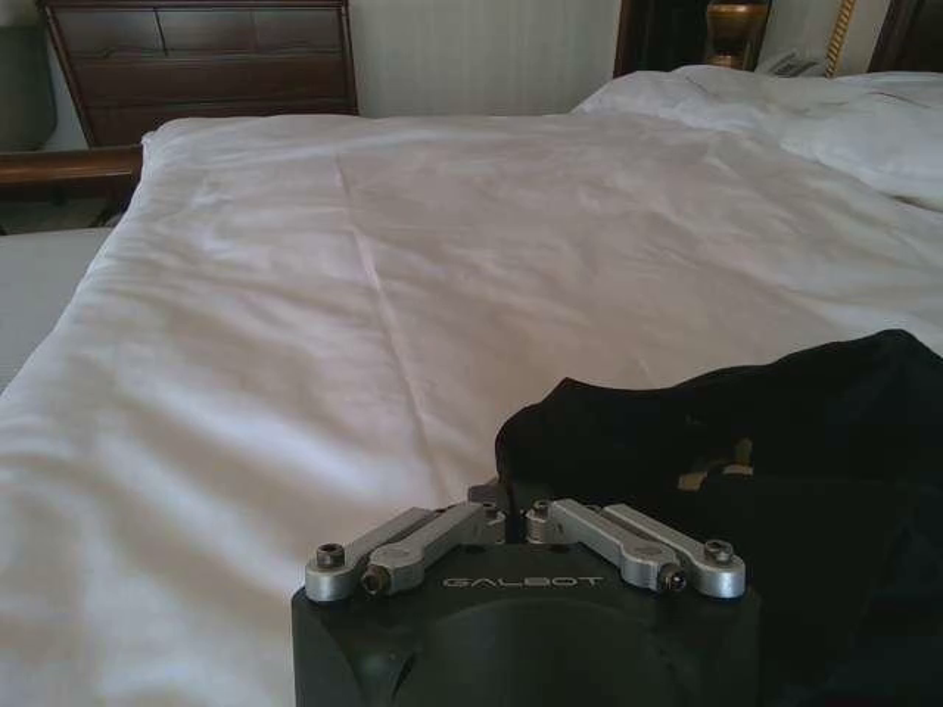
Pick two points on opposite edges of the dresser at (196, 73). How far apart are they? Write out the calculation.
Physical span ≈ 113.9 cm
Opposite edges: (64, 73), (352, 73)
Apparent span = 352 − 64 = 288 px
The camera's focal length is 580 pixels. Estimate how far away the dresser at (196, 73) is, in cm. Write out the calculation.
Distance = focal length × physical span / apparent span = 580 × 113.9 / 288 = 229.4 cm
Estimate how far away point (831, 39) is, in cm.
201.2
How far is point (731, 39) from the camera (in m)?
2.145
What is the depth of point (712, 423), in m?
0.298
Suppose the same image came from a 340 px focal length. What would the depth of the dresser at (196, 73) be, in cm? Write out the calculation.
Distance = focal length × physical span / apparent span = 340 × 113.9 / 288 = 134.5 cm
